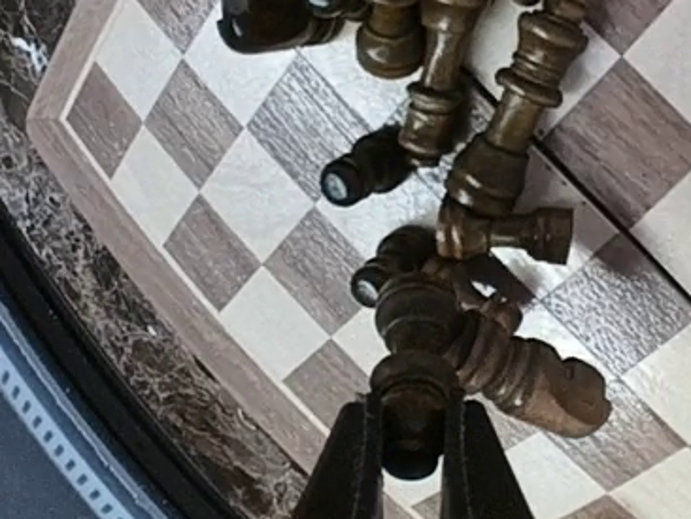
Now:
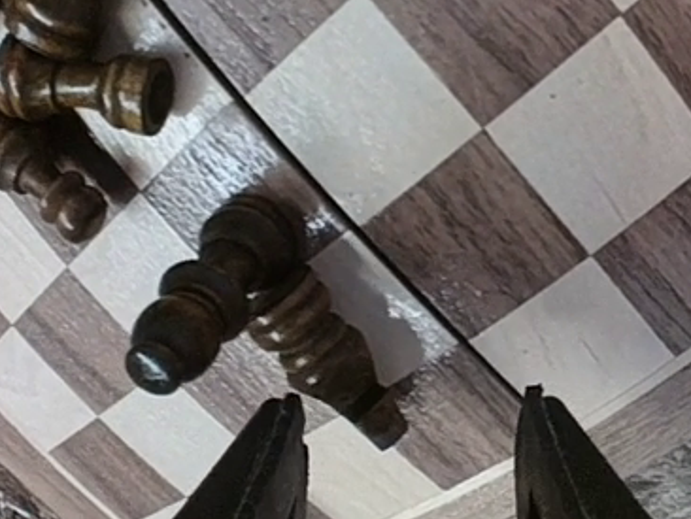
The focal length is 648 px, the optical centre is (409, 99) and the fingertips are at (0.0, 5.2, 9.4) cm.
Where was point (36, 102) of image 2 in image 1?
[474, 247]
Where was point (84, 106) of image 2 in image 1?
[509, 247]
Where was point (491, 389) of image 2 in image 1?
out of view
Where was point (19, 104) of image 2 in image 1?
[460, 249]
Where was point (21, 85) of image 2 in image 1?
[463, 236]
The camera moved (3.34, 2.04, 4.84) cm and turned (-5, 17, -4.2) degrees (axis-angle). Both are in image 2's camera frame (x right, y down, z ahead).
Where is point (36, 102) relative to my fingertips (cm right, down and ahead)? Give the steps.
Same point in image 1: (474, 247)
Lens distortion: too large to triangulate
Estimated depth ≈ 10.0 cm
Right of the camera ≈ -6.5 cm
Down from the camera ≈ 0.1 cm
Offset = (right, down, depth) - fingertips = (-6.5, 0.1, 10.0) - (0.0, 5.2, 9.4) = (-6.5, -5.1, 0.6) cm
Would closing now pinch that exact spot? no
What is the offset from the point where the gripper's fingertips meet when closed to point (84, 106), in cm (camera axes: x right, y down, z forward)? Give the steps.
Same point in image 1: (509, 247)
Lens distortion: too large to triangulate
Estimated depth ≈ 10.3 cm
Right of the camera ≈ -5.7 cm
Down from the camera ≈ 0.1 cm
Offset = (right, down, depth) - fingertips = (-5.7, 0.1, 10.3) - (0.0, 5.2, 9.4) = (-5.7, -5.1, 0.9) cm
Would closing now pinch that exact spot? no
